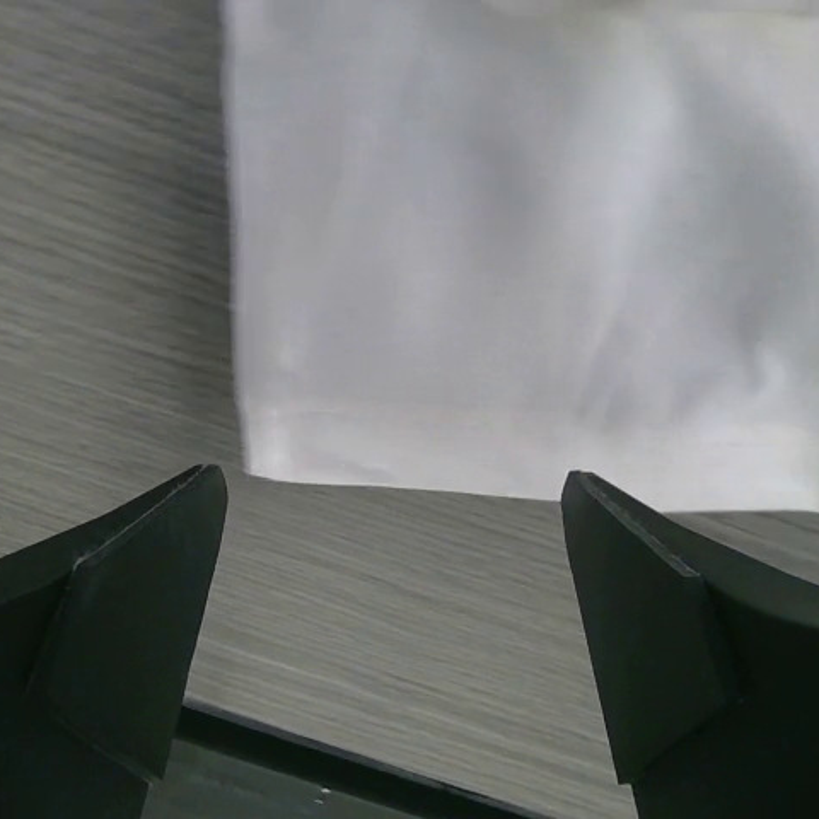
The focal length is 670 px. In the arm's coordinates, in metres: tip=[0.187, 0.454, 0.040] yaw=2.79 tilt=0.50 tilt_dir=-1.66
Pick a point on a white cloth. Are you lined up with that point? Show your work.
White cloth: at (616, 239)
Spot straight below the gripper: (403, 447)
Error right in the image: about 0.046 m
Error up in the image: about 0.053 m
Image right, in the arm's axes = (cos(yaw), sin(yaw)) = (cos(2.79), sin(2.79)) = (-0.939, 0.344)
Image up, in the arm's axes = (-sin(yaw), cos(yaw)) = (-0.344, -0.939)
Move = error right * image right + error up * image up = 0.046 * (-0.939, 0.344) + 0.053 * (-0.344, -0.939) = (-0.061, -0.034) m
New position = tip + move = (0.187, 0.454) + (-0.061, -0.034) = (0.126, 0.420) m
Distance to move = sqrt((-0.061)^2 + (-0.034)^2) = 0.070 m
Lined up (within 0.02 m)? 0.070 >= 0.02, so no
